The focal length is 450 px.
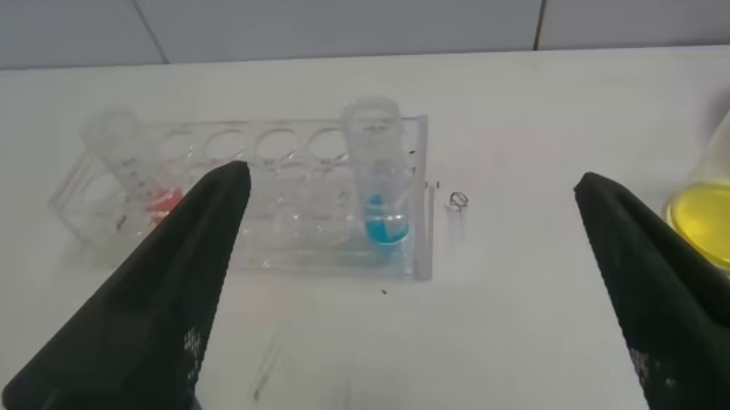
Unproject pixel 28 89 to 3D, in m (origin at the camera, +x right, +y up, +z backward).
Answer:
(-0.381, 0.130, -0.507)

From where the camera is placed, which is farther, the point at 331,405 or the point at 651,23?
the point at 651,23

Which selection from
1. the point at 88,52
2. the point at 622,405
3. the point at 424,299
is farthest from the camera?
the point at 88,52

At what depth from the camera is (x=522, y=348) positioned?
0.260m

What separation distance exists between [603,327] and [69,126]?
513mm

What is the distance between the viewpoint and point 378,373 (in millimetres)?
263

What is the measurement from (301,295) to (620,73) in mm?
344

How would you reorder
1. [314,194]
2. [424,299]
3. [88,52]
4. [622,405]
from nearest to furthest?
[622,405]
[424,299]
[314,194]
[88,52]

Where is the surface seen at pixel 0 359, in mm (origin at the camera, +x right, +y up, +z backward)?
(-251, -107, -311)

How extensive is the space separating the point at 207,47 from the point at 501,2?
0.985 feet

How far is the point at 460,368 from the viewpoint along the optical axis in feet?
0.848

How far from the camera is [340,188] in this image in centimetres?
33.4

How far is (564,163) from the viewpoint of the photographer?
34.2cm

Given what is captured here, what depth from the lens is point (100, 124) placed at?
0.815ft

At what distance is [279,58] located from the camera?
0.475 m

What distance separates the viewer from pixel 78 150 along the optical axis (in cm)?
44.1

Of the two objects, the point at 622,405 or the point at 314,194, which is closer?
the point at 622,405

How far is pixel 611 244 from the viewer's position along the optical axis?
102 mm

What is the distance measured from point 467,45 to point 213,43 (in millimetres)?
263

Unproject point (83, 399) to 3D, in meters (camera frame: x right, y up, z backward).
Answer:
(-0.039, -0.027, -0.063)

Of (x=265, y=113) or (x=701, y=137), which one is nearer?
(x=701, y=137)

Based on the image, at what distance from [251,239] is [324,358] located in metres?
0.105

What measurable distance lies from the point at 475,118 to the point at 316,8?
0.611 ft
